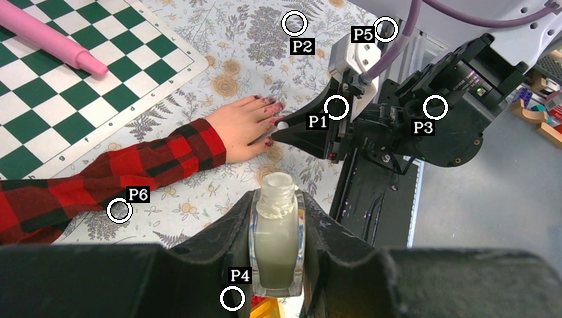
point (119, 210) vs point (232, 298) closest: Point (232, 298)
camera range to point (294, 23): 0.58 metres
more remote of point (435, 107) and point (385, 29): Point (385, 29)
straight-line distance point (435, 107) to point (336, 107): 0.10 metres
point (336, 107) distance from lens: 0.31 metres
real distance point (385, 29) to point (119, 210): 0.67 metres
